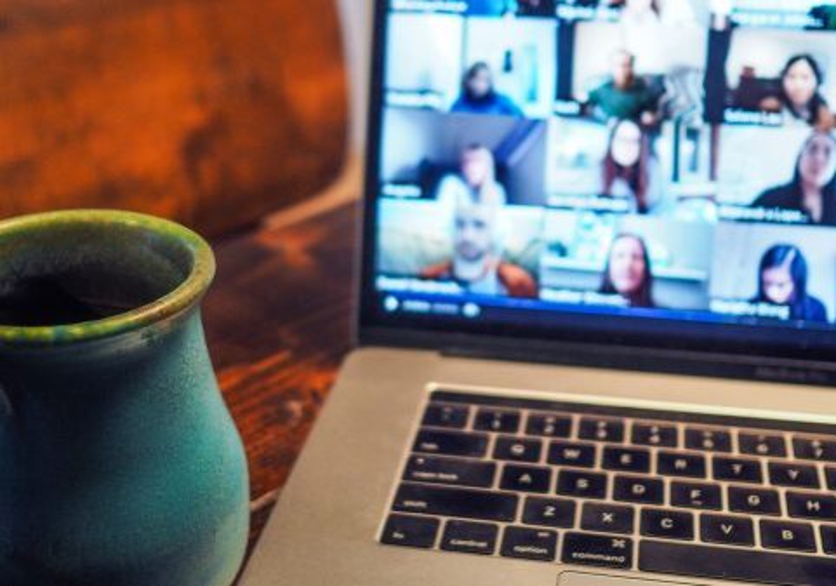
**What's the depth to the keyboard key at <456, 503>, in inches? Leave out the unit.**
20.9

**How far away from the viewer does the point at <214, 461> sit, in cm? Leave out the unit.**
47.3

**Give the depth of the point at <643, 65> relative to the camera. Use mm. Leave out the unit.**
589

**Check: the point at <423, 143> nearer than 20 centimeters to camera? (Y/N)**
N

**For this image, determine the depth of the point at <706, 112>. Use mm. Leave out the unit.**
588

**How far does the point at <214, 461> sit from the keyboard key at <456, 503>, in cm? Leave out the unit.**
9.2

